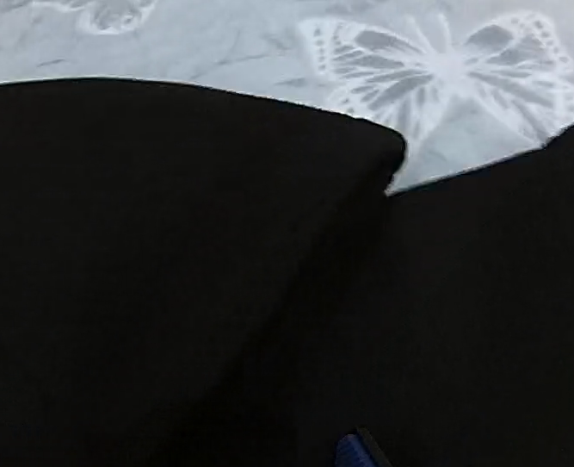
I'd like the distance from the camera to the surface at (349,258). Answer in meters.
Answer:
0.152 m.
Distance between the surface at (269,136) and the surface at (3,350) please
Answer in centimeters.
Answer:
11.5 cm.
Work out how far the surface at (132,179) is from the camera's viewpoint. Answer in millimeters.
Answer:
180 mm.
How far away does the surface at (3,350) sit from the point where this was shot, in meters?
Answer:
0.159 m.
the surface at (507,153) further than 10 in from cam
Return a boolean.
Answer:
False
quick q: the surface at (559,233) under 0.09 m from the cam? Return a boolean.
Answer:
False
